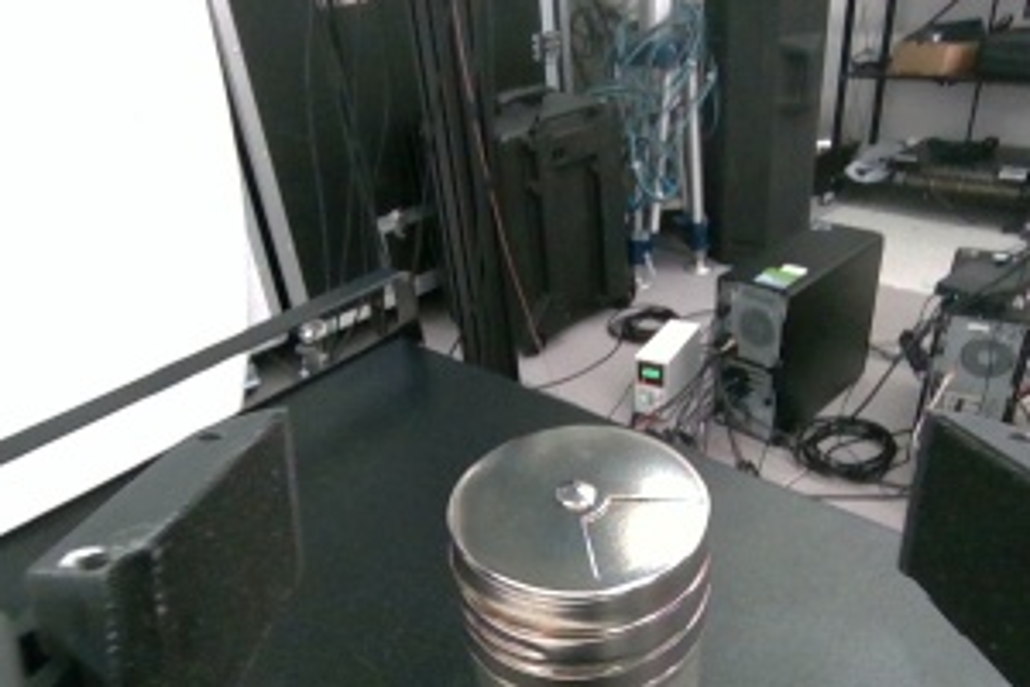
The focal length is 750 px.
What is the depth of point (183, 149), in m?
1.559
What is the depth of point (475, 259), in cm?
131.1
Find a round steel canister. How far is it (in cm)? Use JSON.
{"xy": [578, 506], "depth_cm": 11.3}
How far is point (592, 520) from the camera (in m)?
0.111
